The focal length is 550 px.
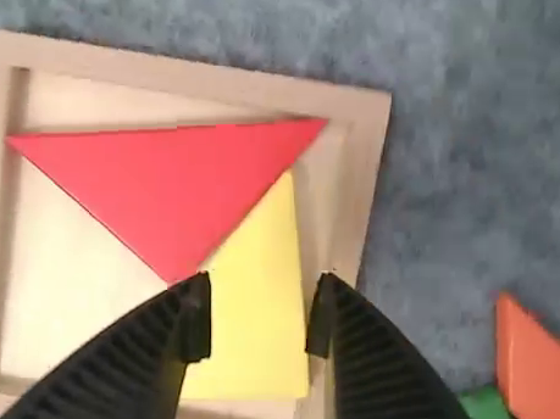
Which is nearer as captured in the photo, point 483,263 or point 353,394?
point 353,394

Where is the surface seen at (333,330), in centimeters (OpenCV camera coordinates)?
(1.0, 2.3, 10.9)

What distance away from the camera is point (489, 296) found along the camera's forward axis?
0.599 ft

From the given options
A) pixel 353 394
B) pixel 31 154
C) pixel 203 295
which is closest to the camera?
pixel 353 394

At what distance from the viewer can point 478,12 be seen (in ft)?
0.55

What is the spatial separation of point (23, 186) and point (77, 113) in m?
0.03

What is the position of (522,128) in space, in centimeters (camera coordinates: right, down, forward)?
(7.3, -2.5, 17.4)

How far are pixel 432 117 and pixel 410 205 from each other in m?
0.03

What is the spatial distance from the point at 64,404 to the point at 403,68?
0.438 ft

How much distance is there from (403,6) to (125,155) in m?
0.09

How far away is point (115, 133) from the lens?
0.16 metres

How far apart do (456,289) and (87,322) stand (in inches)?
4.71

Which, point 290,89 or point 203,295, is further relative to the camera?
point 290,89

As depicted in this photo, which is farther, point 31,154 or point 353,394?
point 31,154

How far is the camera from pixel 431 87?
0.17m

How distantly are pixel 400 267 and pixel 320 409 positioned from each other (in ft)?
0.17

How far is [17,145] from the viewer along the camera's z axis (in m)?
0.16

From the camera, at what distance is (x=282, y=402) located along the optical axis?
0.18 m

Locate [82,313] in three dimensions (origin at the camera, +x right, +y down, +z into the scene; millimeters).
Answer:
(-65, 34, 179)

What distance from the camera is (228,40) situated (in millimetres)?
169

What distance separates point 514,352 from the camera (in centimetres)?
17.7

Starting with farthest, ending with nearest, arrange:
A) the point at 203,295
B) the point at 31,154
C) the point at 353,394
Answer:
the point at 31,154 > the point at 203,295 > the point at 353,394

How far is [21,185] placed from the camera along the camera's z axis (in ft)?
0.56
